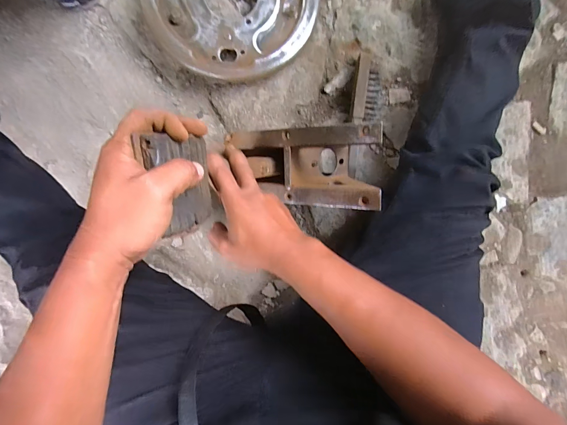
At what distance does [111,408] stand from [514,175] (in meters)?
0.695

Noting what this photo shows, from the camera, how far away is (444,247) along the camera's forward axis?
39.6cm

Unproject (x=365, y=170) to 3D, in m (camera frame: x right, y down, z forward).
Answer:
(0.147, -0.075, 0.578)

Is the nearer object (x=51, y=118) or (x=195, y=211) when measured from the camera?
(x=195, y=211)

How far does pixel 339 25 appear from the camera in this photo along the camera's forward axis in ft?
1.920

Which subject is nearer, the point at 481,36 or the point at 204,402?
the point at 204,402

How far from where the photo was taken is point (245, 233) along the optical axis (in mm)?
331

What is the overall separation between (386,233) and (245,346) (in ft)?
0.740

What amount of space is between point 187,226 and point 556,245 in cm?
62.0

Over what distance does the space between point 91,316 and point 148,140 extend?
13.6 cm

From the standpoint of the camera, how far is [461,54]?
19.13 inches

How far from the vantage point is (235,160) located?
0.384 metres

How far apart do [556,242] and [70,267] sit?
27.67 inches

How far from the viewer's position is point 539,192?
56.7 cm

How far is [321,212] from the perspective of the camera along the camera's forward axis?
1.883ft

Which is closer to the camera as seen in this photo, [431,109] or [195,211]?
[195,211]

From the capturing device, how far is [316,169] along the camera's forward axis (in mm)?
482

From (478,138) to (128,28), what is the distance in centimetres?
61.4

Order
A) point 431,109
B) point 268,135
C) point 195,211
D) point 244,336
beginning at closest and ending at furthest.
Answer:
1. point 195,211
2. point 244,336
3. point 268,135
4. point 431,109

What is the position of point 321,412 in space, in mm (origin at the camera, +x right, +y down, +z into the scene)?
(38, 203, 330)

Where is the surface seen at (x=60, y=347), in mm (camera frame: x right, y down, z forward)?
(-151, 92, 219)

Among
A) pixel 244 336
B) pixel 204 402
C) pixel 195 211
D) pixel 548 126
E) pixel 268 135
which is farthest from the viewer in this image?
pixel 548 126

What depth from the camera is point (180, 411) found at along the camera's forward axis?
331mm
